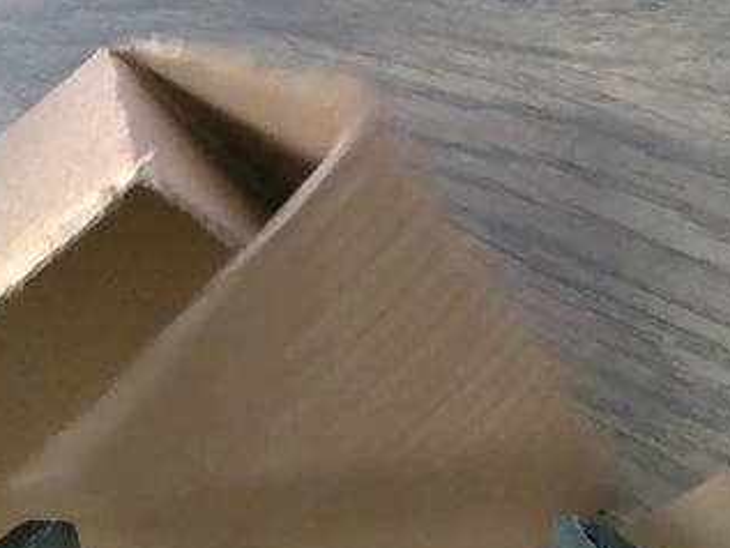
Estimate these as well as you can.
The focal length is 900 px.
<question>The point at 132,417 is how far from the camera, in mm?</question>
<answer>89 mm</answer>
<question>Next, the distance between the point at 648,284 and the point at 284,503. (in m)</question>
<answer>0.095 m</answer>
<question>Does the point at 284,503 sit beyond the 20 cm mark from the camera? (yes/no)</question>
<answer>no</answer>
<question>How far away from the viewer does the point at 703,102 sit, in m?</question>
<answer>0.187 m</answer>
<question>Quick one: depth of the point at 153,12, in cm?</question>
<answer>32.9 cm</answer>
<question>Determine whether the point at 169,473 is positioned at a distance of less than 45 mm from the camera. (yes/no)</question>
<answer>no</answer>
